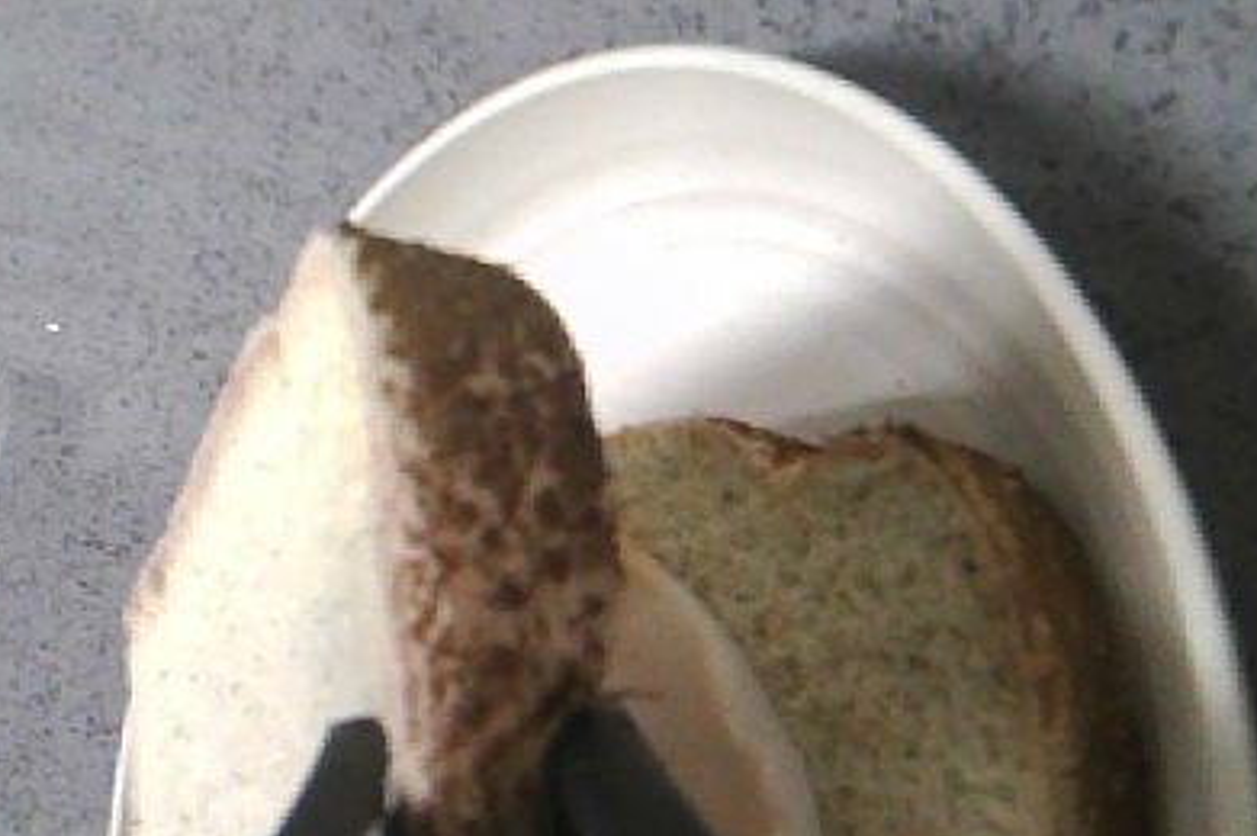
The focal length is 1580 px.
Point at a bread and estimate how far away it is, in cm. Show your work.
Position in the image: (904, 593)
Endpoints: (824, 817), (1115, 673)
Size in the image = √((1115 − 824)² + (817 − 673)²) = 325 px
Actual size ≈ 3.1 cm
Depth = focal length × actual size ÷ size in the image = 1580 × 3.1 ÷ 325 = 15.1 cm
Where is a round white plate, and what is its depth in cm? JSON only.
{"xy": [753, 242], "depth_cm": 19.1}
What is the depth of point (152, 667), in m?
0.192
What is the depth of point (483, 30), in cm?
26.3
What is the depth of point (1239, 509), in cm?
14.7
